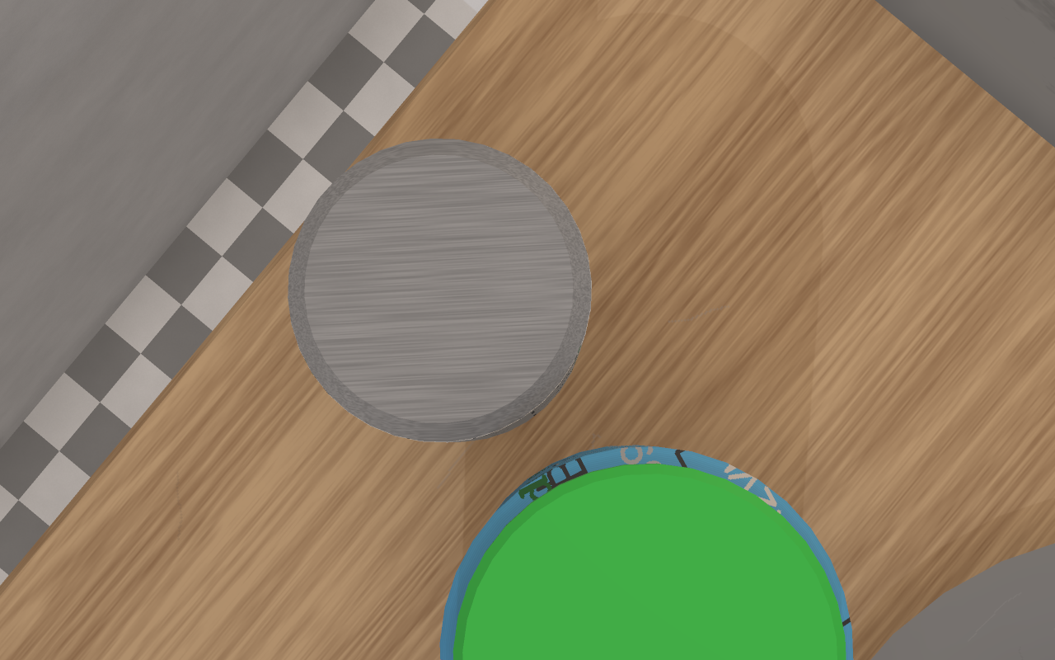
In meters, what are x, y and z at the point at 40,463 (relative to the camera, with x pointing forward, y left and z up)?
(1.458, 0.273, -0.075)

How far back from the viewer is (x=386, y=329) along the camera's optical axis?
0.56 metres

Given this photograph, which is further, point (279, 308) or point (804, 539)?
point (279, 308)

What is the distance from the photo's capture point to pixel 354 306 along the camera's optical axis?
0.56 meters

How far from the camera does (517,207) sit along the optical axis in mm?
560

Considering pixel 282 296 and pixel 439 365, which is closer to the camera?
pixel 439 365

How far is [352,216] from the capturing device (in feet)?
1.84

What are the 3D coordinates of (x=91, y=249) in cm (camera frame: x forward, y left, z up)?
(128.5, 21.5, 4.0)

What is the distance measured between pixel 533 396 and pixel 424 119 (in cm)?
14.5

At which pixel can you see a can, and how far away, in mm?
(440, 291), 560 mm

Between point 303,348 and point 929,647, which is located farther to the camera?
point 929,647

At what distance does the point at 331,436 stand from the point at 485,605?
0.532 feet

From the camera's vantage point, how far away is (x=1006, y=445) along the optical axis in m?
0.68

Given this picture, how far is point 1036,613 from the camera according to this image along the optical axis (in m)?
0.67

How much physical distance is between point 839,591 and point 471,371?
91mm

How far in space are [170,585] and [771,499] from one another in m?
0.20

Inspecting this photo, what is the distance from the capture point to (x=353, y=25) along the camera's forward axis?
146.6cm

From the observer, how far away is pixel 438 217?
0.56m
